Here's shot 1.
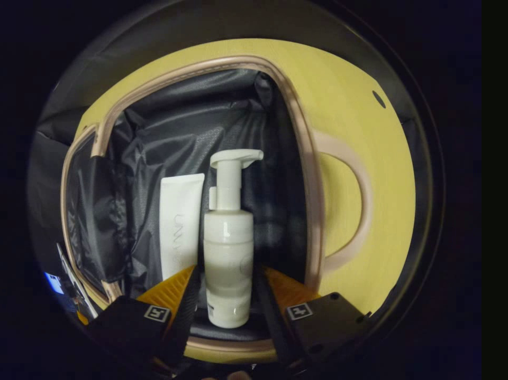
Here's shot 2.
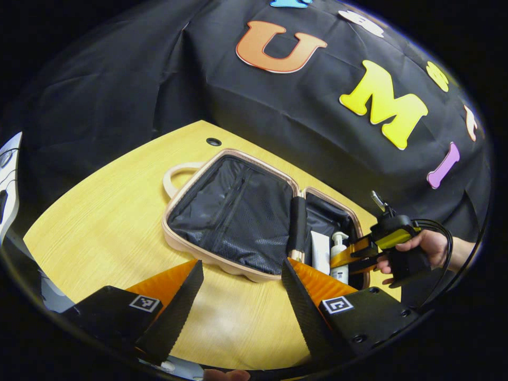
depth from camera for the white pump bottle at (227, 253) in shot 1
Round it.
roughly 4 inches
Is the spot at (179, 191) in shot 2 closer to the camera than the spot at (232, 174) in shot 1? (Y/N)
N
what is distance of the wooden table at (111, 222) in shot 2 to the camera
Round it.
roughly 7 inches
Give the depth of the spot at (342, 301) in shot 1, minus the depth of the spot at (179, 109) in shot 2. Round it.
-20 inches
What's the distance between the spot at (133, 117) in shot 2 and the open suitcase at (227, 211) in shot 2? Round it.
roughly 23 inches
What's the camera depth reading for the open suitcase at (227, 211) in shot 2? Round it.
roughly 11 inches
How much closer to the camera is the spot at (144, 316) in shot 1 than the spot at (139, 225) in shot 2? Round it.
7 inches
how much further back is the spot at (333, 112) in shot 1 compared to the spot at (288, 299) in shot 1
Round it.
roughly 5 inches
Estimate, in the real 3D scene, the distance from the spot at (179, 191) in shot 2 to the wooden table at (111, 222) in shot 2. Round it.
roughly 5 inches
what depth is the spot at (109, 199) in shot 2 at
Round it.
roughly 8 inches
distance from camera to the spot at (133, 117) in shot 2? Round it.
roughly 18 inches
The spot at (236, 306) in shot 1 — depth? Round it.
roughly 4 inches
